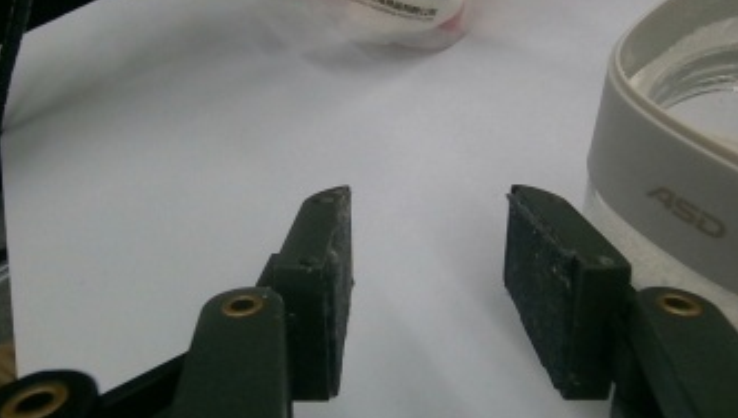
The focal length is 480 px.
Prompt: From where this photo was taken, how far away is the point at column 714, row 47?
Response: Roughly 5.0in.

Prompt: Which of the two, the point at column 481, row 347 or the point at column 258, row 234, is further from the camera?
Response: The point at column 258, row 234.

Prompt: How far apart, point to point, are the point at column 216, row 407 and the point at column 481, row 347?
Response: Roughly 5.5in.

